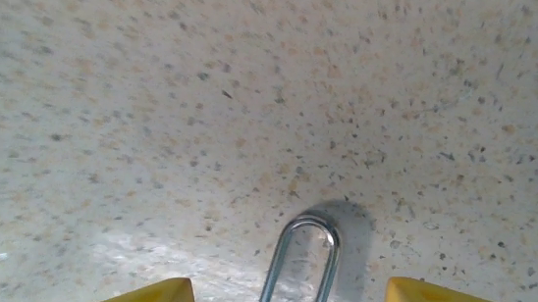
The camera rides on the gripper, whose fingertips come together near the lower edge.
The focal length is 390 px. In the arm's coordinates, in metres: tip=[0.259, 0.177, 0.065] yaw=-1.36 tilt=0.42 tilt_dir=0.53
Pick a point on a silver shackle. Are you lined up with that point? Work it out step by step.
Silver shackle: pixel (302, 220)
Where the gripper would land: (309, 234)
Gap right in the picture ~ -0.003 m
Gap up in the picture ~ 0.006 m
Picture right, in the arm's axes = (cos(yaw), sin(yaw)) = (cos(-1.36), sin(-1.36)) = (0.209, -0.978)
Picture up, in the arm's axes = (-sin(yaw), cos(yaw)) = (0.978, 0.209)
Move = gap right * picture right + gap up * picture up = -0.003 * (0.209, -0.978) + 0.006 * (0.978, 0.209) = (0.005, 0.004) m
New position = tip + move = (0.259, 0.177) + (0.005, 0.004) = (0.264, 0.181) m
Distance to move = sqrt(0.005**2 + 0.004**2) = 0.006 m
Lined up (within 0.02 m)? 0.006 < 0.02, so yes
